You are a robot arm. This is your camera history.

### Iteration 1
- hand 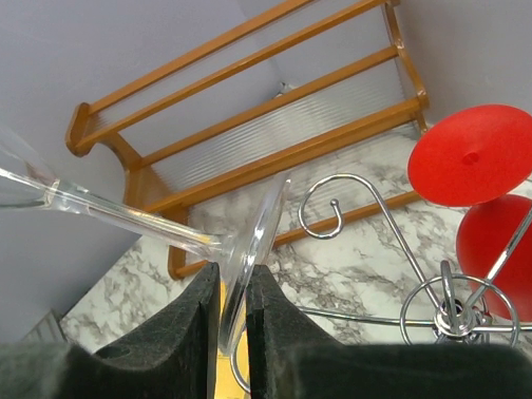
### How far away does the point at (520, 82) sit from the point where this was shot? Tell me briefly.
About 53.6 centimeters.


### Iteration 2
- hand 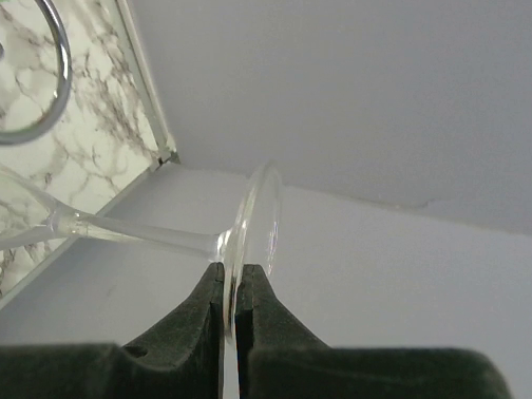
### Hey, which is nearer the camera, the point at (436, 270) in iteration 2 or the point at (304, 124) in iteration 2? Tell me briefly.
Should be the point at (436, 270) in iteration 2.

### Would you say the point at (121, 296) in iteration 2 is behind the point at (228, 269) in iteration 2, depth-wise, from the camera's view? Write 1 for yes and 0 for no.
1

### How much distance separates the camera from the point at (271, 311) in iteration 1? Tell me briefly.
About 9.6 centimeters.

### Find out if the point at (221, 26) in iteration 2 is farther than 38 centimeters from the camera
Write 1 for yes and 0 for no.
1

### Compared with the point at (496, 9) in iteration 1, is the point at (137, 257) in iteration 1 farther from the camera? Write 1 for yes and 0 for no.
1

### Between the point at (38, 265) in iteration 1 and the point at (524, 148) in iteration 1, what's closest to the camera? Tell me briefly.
Going with the point at (524, 148) in iteration 1.

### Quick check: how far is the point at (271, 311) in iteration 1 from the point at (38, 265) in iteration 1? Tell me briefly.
Somewhere around 88.5 centimeters.

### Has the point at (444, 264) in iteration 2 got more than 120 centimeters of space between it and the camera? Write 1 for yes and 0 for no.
0

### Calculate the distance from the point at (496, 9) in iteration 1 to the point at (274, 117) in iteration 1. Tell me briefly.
Straight line: 48.0 centimeters.

